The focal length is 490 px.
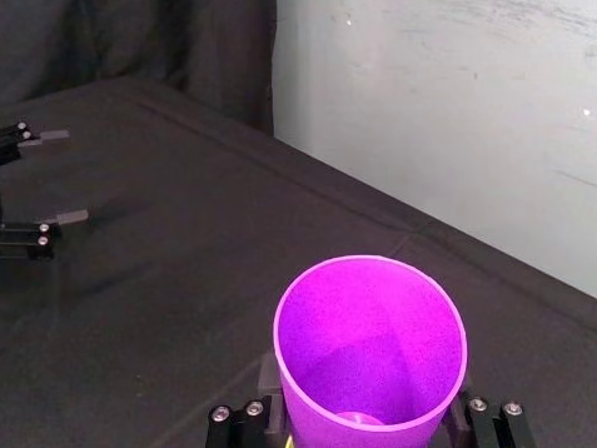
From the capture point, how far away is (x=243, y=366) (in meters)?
0.357

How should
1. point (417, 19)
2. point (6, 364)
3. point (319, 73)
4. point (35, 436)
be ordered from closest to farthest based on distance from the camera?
1. point (35, 436)
2. point (6, 364)
3. point (417, 19)
4. point (319, 73)

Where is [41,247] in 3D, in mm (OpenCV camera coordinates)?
(-159, 14, 316)

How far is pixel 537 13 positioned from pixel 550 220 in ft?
0.918

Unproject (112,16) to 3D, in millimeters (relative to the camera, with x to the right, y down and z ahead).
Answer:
(-278, -310, 744)

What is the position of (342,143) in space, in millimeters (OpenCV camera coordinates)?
(85, -156, 943)

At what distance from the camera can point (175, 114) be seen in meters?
0.691

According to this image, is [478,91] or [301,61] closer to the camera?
[478,91]

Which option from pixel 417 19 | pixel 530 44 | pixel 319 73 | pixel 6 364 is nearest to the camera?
pixel 6 364

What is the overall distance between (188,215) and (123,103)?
312mm

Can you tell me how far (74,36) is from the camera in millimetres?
733

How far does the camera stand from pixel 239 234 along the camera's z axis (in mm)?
477

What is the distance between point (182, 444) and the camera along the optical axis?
0.312 m

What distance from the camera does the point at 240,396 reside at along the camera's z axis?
33.8cm

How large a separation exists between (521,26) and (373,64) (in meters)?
0.260

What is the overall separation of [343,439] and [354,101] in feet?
2.576

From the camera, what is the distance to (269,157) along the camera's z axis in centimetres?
59.2

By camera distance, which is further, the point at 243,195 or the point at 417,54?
the point at 417,54

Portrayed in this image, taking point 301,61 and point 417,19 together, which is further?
point 301,61

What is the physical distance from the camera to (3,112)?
2.348 feet

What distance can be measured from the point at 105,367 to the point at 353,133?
65.6cm

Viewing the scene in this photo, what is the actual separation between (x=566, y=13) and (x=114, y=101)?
61.1 centimetres

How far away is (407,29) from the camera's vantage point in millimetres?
723
